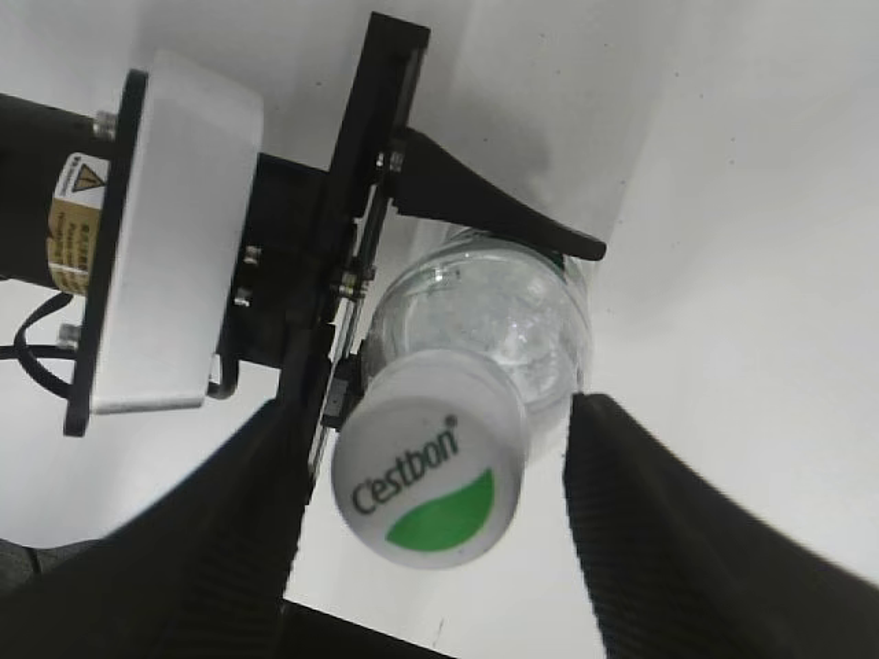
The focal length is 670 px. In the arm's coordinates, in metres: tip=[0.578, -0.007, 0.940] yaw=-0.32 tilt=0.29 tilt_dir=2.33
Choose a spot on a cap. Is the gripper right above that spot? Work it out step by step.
Cap: at (430, 459)
Where the gripper would land: (436, 445)
Gap right in the picture ≈ 0.003 m
Gap up in the picture ≈ 0.005 m (as if seen from straight overhead; perspective puts the point's pixel below the landing spot)
Picture right, in the arm's axes = (cos(yaw), sin(yaw)) = (cos(-0.32), sin(-0.32)) = (0.949, -0.315)
Picture up, in the arm's axes = (-sin(yaw), cos(yaw)) = (0.315, 0.949)
Move = gap right × picture right + gap up × picture up = 0.003 × (0.949, -0.315) + 0.005 × (0.315, 0.949) = (0.004, 0.004) m
Target = tip + move = (0.578, -0.007) + (0.004, 0.004) = (0.582, -0.003) m
Length of the move = √(0.004² + 0.004²) = 0.006 m
Lined up (within 0.02 m)? 0.006 < 0.02, so yes
